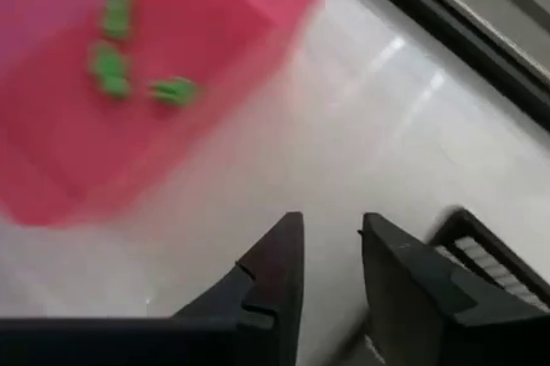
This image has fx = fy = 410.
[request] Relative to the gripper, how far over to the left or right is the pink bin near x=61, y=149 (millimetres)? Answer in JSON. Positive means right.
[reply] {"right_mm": -146}
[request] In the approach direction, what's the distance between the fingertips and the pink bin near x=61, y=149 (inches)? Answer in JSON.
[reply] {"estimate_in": 4.6}
